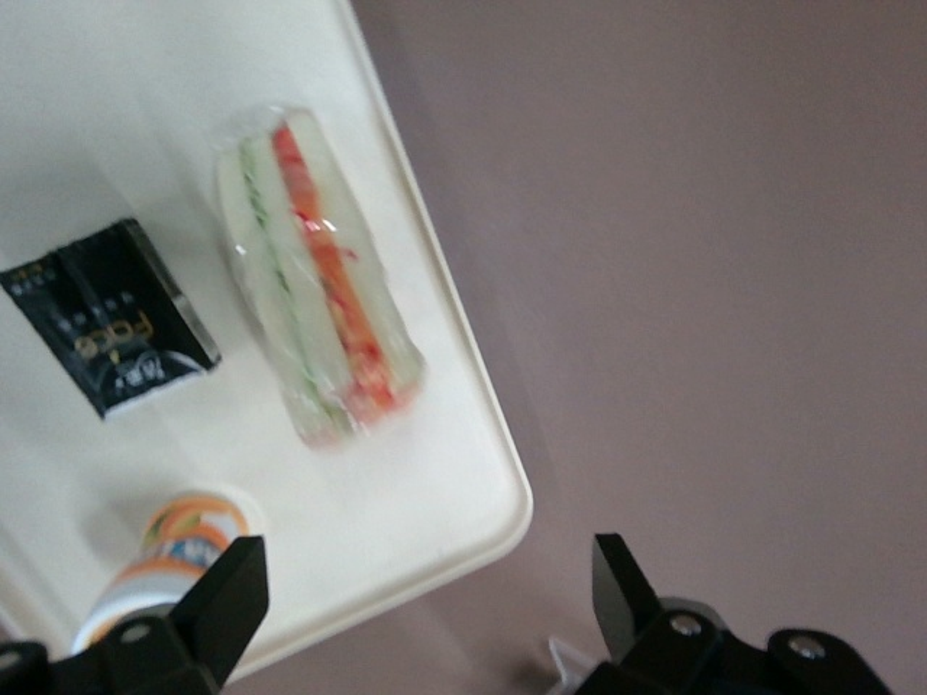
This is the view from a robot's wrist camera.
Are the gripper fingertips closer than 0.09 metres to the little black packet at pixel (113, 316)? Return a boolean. False
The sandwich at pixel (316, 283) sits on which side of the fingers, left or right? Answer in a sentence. The sandwich at pixel (316, 283) is positioned to the gripper's left.
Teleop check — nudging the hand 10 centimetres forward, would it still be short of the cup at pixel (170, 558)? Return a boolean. False
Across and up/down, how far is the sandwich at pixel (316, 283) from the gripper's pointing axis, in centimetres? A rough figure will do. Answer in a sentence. It's 5 centimetres left and 7 centimetres up in the gripper's frame.
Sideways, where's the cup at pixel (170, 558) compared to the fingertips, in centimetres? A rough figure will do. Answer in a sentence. The TCP must translate sideways to align with the cup at pixel (170, 558), by 12 centimetres left.
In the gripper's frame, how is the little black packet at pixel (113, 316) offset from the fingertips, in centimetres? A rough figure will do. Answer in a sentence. It's 14 centimetres left, 6 centimetres up and 9 centimetres forward in the gripper's frame.
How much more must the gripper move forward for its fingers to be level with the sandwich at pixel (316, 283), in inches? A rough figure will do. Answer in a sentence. Along where the gripper points, the separation between its tips and the sandwich at pixel (316, 283) is 3 inches.
